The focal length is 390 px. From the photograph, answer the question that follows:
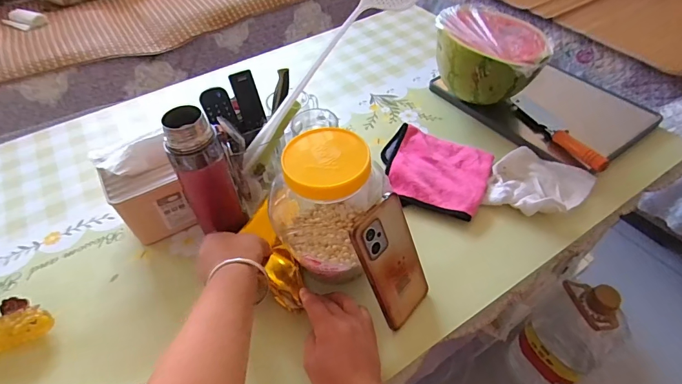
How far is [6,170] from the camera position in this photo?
723 mm

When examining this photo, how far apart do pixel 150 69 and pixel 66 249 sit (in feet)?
2.70

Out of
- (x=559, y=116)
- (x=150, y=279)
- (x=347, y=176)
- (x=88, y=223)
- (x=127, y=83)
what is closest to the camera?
(x=347, y=176)

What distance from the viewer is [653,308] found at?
1016 millimetres

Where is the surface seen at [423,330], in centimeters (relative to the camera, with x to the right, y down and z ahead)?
(10.3, 17.1, 48.4)

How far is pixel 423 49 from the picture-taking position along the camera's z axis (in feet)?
3.02

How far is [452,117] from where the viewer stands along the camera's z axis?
29.46 inches

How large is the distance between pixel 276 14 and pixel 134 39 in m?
0.48

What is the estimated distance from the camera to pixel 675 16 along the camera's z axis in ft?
3.09

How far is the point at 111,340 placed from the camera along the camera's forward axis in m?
0.51

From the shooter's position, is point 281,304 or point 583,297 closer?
point 281,304

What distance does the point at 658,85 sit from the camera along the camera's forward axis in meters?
0.94

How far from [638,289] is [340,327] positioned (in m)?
0.99

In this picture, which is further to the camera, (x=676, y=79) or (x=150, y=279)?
(x=676, y=79)

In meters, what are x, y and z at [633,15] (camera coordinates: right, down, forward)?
(0.770, -0.463, 1.028)

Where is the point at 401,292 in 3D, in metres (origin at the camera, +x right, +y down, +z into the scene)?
(0.072, 0.120, 0.468)

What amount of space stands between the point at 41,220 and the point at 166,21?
0.90 meters

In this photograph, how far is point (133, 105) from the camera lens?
0.84 meters

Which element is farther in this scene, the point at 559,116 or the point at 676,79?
the point at 676,79

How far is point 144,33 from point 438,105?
3.301 feet

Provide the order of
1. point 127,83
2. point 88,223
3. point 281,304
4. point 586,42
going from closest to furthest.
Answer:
point 281,304 → point 88,223 → point 586,42 → point 127,83

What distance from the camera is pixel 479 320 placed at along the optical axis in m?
0.53

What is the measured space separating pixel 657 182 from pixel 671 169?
0.03 metres
